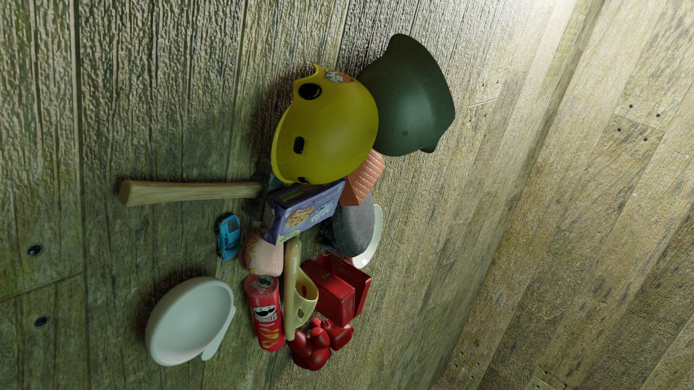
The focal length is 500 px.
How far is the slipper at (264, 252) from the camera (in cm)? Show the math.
Opposite edges: (239, 256), (283, 256)
Physical size across the line of sight ≈ 8.9 cm
Apparent size = 283 - 239 = 44 px
Distance from the camera = focal length * physical size / apparent size = 500 * 8.9 / 44 = 101.1 cm
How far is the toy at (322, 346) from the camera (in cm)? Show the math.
Opposite edges: (302, 368), (348, 323)
Physical size across the line of sight ≈ 18.0 cm
Apparent size = sqrt((348 - 302)^2 + (368 - 323)^2) = 64 px
Distance from the camera = focal length * physical size / apparent size = 500 * 18.0 / 64 = 140.6 cm
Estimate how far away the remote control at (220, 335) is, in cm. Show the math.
Opposite edges: (235, 308), (202, 360)
Physical size across the line of sight ≈ 13.2 cm
Apparent size = sqrt((235 - 202)^2 + (360 - 308)^2) = 62 px
Distance from the camera = focal length * physical size / apparent size = 500 * 13.2 / 62 = 106.5 cm
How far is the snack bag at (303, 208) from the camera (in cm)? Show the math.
Opposite edges: (261, 227), (344, 181)
Physical size across the line of sight ≈ 18.3 cm
Apparent size = sqrt((344 - 261)^2 + (227 - 181)^2) = 95 px
Distance from the camera = focal length * physical size / apparent size = 500 * 18.3 / 95 = 96.3 cm
